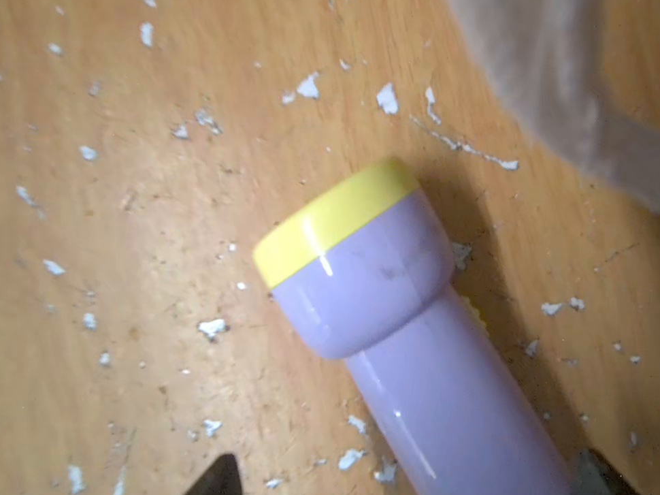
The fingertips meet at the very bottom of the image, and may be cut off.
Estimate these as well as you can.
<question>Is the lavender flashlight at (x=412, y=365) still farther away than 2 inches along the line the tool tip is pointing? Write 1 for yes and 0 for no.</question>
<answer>0</answer>
